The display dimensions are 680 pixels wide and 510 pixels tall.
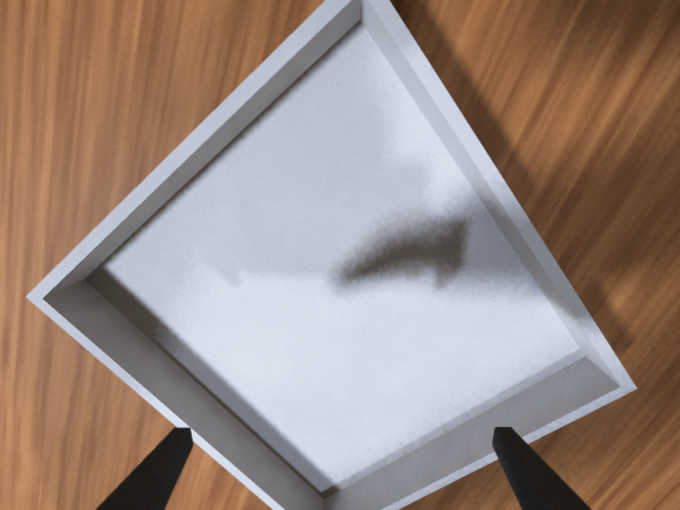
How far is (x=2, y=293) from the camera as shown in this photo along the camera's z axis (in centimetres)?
16.7

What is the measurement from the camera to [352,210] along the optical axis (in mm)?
145

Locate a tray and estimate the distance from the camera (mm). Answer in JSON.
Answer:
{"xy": [336, 282], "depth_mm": 156}

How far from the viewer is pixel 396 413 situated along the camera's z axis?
0.586 ft

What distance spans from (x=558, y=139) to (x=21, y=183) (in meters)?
0.247

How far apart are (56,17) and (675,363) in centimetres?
33.4

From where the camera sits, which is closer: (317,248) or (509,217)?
(509,217)

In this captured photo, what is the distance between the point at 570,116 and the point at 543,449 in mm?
184

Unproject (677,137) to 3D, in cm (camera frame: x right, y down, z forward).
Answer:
(14.4, -5.0, 13.4)

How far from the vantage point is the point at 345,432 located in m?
0.184

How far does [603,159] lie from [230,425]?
22.8 cm

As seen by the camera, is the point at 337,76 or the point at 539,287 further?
the point at 539,287

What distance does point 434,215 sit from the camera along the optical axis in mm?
144

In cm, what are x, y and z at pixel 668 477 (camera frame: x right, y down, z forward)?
(19.9, 13.5, 19.0)

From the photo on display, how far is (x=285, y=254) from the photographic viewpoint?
152 millimetres

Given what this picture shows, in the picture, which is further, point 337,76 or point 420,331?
point 420,331

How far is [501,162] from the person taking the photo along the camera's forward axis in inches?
5.48

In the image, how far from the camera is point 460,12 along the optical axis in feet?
0.403
